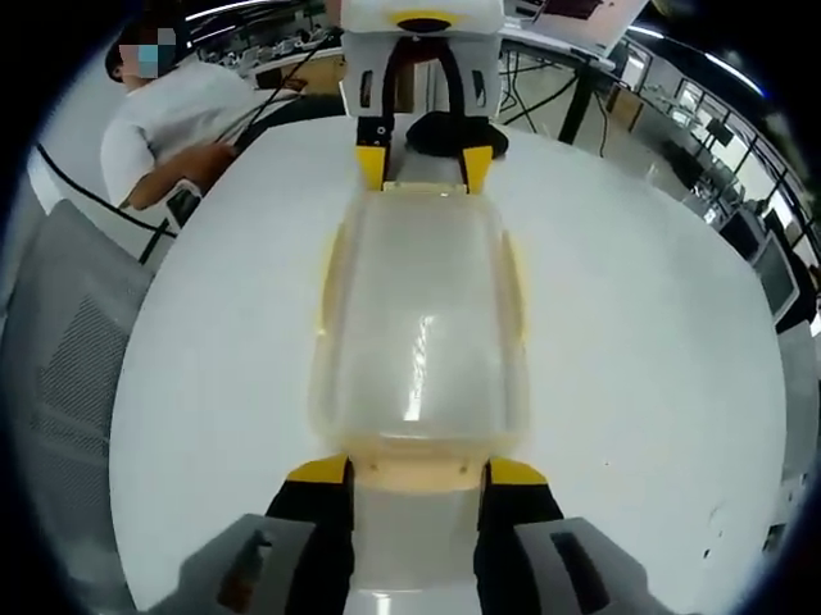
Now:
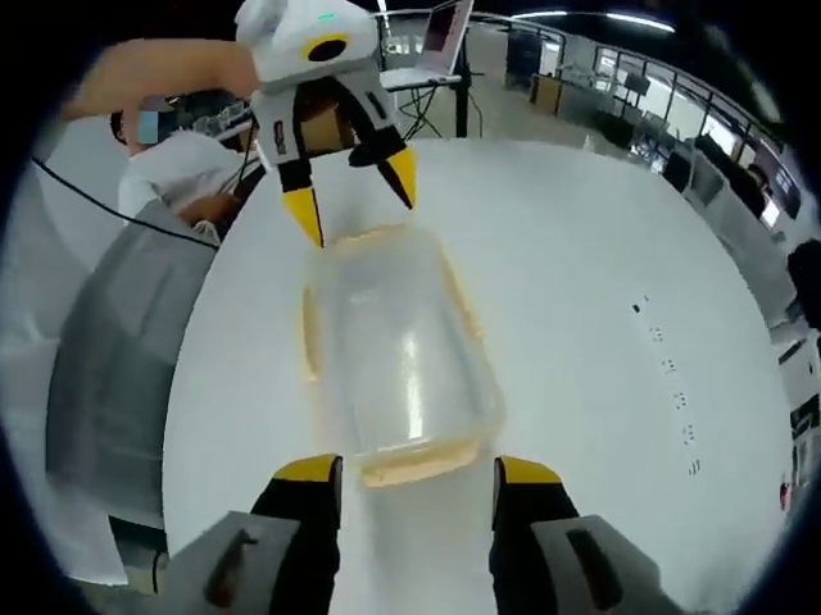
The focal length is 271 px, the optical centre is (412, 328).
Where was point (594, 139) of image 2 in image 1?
[662, 168]
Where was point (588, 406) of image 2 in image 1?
out of view
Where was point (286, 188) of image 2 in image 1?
moved
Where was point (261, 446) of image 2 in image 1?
out of view
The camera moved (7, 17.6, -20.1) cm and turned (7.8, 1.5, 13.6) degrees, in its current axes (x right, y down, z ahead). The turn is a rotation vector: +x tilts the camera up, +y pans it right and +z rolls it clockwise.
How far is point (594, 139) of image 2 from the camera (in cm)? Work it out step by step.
Match in image 1: (662, 168)
Lens distortion: too large to triangulate
Depth: about 232.5 cm
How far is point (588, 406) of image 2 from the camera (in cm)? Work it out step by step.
Match in image 1: out of view, so can't triangulate
Depth: about 19.9 cm
